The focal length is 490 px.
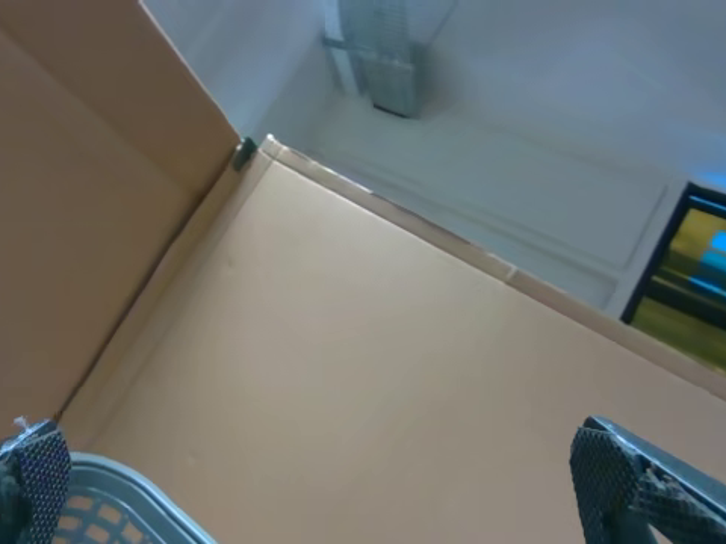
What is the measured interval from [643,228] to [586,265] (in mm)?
291

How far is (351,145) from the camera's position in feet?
9.620

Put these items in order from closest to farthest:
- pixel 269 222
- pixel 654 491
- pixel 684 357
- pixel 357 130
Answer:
pixel 654 491 → pixel 684 357 → pixel 269 222 → pixel 357 130

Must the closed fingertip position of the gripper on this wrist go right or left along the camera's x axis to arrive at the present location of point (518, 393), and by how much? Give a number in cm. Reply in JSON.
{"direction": "right", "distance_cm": 24.1}

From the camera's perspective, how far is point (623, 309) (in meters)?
2.150

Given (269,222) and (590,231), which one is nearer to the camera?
(269,222)

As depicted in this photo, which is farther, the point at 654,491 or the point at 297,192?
the point at 297,192

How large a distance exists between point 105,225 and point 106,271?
7.7 cm

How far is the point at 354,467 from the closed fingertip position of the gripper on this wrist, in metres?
0.718

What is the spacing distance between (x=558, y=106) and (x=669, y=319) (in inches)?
42.19

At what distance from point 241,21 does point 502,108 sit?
1411mm

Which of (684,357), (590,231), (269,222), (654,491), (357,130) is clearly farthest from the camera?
(357,130)

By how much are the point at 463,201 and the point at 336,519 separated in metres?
2.066

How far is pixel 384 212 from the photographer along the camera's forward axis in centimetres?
88.5

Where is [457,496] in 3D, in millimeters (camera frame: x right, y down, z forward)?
(136, 327, 724)

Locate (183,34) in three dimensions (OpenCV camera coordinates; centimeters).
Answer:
(-85.4, -113.5, 226.3)

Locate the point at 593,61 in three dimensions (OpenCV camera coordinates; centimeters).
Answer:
(94.7, -87.1, 209.4)

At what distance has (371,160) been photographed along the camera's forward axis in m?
2.852

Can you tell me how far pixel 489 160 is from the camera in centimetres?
262.0

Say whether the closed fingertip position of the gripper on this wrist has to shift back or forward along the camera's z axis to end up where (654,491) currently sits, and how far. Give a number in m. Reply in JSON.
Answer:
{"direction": "back", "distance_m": 0.020}

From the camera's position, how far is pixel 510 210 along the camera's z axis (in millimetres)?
2496

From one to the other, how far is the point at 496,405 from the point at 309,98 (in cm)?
259.1

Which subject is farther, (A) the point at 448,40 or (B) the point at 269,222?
(A) the point at 448,40

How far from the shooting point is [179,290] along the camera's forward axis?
85.6 centimetres

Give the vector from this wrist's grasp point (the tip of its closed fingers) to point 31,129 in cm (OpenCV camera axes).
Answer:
(-37.9, -20.1, 44.5)

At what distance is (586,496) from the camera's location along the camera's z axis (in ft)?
0.302

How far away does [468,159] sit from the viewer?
8.731 feet
